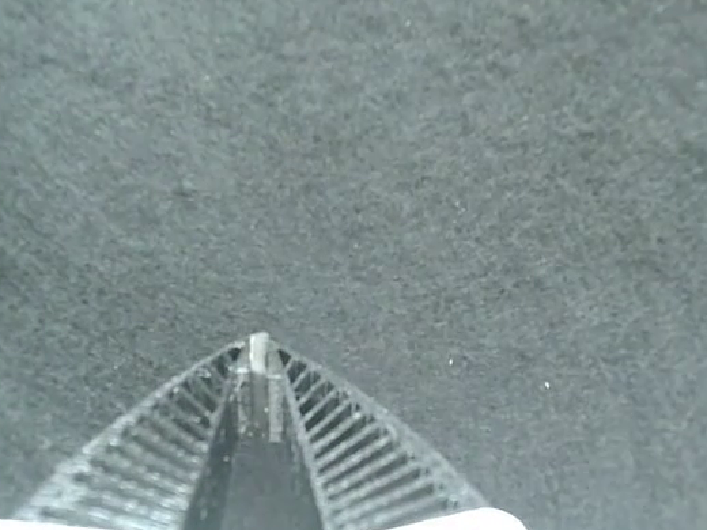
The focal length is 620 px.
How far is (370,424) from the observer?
0.100 meters

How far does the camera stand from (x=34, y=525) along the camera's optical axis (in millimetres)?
75

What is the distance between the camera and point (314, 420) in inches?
4.03

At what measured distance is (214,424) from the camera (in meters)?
0.099

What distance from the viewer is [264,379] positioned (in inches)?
4.57

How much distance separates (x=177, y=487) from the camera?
3.39 inches

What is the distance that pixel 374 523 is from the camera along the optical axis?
3.25 inches

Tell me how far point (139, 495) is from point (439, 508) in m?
0.041

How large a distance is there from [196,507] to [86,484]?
16mm

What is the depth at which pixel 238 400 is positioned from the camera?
0.112m

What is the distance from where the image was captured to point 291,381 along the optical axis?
0.113 meters

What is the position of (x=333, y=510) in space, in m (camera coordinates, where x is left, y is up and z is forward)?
(0.003, -0.033, 0.085)

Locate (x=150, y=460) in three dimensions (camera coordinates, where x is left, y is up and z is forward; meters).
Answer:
(0.030, -0.029, 0.090)

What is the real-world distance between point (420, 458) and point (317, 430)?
0.059ft

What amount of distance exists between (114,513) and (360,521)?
0.032 m

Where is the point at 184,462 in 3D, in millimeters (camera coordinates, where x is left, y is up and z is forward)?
(25, -29, 90)
